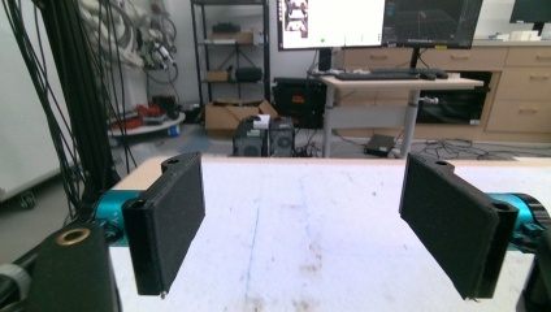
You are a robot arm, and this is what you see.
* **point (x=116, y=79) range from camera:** 2.63 m
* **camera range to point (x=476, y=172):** 0.42 m
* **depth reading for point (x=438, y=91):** 2.51 m
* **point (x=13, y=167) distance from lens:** 1.55 m
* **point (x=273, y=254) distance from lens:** 0.26 m
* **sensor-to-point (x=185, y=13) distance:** 3.05 m
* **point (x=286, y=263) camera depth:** 0.25 m
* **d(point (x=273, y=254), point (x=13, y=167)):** 1.94 m
